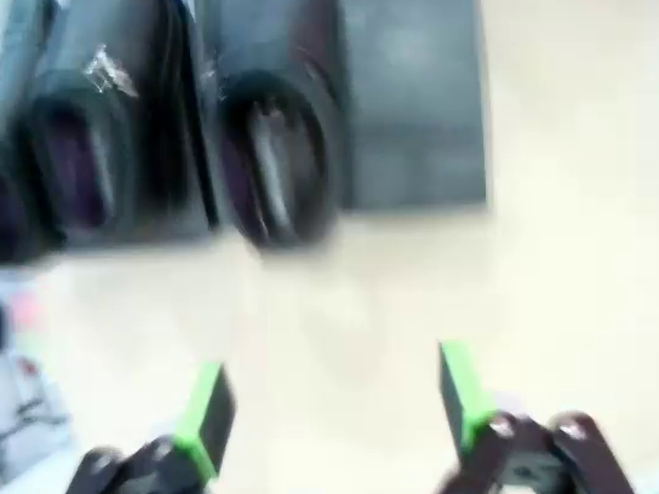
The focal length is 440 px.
For my depth test, please say which of the point at (308,118) and the point at (548,46) is the farther object. Tell me briefly. The point at (548,46), I'd say.
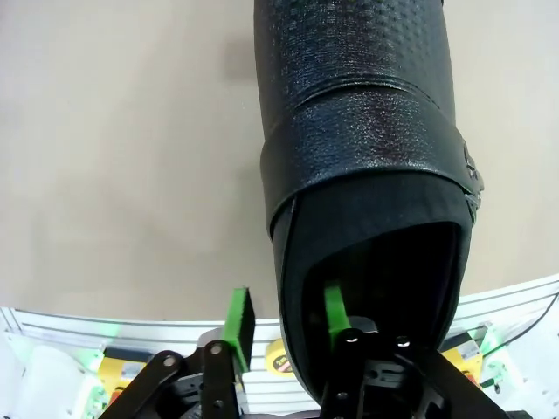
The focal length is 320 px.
For my depth test, please say which of the point at (159,57) and the point at (262,38) is the farther object. Tell me briefly. The point at (159,57), I'd say.
